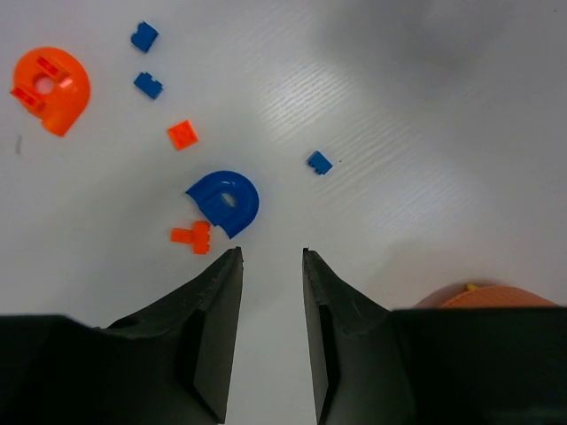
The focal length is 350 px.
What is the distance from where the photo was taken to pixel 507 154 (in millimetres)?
272

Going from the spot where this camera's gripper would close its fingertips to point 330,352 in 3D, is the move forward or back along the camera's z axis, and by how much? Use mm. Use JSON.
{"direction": "back", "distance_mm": 91}

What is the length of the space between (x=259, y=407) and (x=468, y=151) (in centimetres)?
27.6

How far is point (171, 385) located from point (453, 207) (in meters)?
0.268

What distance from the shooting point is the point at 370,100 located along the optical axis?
252 millimetres

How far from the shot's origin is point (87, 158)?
0.241 meters

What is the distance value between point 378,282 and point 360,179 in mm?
88

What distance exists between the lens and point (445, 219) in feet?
0.915

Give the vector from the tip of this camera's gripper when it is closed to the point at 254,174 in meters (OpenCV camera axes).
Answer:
(-0.017, -0.047, 0.106)

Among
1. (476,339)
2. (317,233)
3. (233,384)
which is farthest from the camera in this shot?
(233,384)

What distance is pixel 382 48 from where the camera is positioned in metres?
0.244

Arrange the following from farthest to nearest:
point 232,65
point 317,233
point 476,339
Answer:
point 317,233, point 232,65, point 476,339

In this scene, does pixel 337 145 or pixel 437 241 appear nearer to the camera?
pixel 337 145

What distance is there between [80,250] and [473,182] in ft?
1.006

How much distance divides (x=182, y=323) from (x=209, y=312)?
1.6 centimetres

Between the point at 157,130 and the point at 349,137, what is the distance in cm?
13.8

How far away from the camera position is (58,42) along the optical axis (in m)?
0.223

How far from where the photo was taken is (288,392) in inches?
11.88

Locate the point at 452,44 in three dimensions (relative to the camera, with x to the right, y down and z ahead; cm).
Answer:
(11.9, -12.2, 24.8)

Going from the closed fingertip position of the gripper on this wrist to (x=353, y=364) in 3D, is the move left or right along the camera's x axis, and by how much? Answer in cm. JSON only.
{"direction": "right", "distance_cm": 1.7}

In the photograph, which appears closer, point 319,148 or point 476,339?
point 476,339

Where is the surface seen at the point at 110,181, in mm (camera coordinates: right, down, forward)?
(-126, -22, 246)

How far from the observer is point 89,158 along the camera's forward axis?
9.49 inches

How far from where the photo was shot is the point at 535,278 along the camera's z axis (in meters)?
0.301

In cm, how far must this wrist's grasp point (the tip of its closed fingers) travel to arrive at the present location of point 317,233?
12.5

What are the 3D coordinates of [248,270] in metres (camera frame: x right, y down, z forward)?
(-0.030, 0.045, 0.272)
